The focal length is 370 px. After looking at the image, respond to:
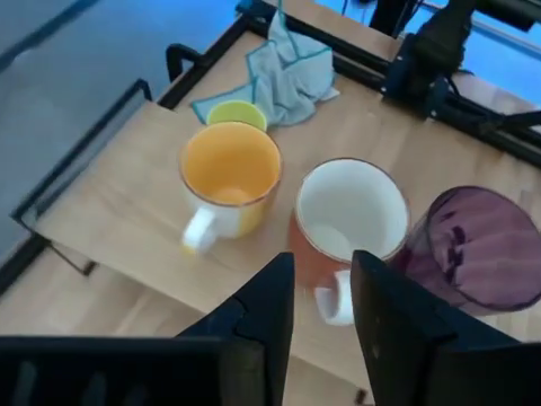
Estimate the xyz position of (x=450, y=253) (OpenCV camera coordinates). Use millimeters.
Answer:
(123, 34, 243)

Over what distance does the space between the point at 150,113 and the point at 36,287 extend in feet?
0.88

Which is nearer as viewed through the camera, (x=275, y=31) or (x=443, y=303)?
(x=443, y=303)

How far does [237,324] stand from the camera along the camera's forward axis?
0.06m

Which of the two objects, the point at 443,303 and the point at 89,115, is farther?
the point at 89,115

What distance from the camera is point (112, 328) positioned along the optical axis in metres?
0.47

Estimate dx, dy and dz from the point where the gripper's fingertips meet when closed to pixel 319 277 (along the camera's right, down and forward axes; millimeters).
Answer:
(26, 44, 203)

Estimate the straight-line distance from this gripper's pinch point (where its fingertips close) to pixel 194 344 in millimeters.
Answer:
77

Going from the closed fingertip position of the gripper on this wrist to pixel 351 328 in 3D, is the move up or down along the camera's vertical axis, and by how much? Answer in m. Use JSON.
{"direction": "down", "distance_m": 0.104}

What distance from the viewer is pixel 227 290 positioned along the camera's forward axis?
36.2cm

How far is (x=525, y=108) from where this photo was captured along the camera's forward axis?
734 mm

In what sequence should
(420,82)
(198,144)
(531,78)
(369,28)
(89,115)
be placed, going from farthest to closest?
1. (531,78)
2. (89,115)
3. (369,28)
4. (420,82)
5. (198,144)

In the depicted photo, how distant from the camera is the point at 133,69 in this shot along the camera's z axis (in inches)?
71.94

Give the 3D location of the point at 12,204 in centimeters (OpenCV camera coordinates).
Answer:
(-98.3, 0.7, 143.8)

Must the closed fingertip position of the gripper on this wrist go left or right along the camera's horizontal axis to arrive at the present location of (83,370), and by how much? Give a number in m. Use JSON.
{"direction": "left", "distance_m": 0.034}

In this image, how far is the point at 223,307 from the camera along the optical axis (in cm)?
7.0

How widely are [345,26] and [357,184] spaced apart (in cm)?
61.5

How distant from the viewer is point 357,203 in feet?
1.00

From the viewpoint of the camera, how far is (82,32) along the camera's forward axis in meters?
1.91

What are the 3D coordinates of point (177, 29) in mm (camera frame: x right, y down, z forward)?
(-499, -933, 1997)

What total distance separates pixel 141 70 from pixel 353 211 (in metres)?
1.80

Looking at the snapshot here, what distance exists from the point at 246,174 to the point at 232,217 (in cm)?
7.0

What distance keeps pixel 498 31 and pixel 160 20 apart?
2.04m

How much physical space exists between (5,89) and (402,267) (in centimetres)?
198.9

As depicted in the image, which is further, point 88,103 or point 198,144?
point 88,103

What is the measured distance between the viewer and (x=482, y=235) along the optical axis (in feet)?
0.82

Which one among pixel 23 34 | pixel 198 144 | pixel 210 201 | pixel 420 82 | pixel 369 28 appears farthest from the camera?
pixel 23 34
